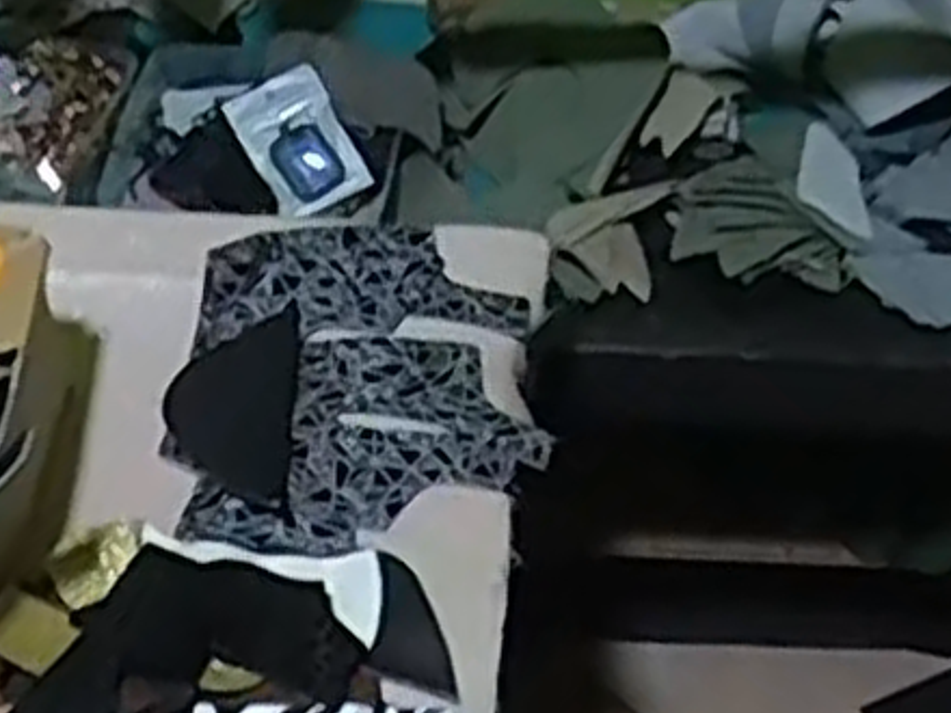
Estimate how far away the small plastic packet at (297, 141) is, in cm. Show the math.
Opposite edges: (262, 81), (331, 211)
Actual size ≈ 10.3 cm
Size in the image = √((331 − 262)² + (211 − 81)²) = 147 px
Focal length ≈ 1450 px
Depth = focal length × actual size / size in the image = 1450 × 10.3 / 147 = 101.6 cm
